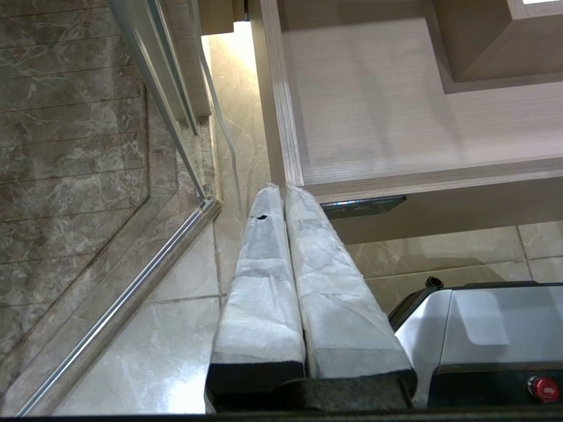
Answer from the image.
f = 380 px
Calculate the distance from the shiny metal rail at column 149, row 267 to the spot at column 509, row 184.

54.3 cm

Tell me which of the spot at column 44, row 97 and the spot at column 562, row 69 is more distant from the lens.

The spot at column 44, row 97

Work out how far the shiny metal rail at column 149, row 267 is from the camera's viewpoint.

64.5 cm

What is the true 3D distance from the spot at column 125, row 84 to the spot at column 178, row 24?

33.8 cm

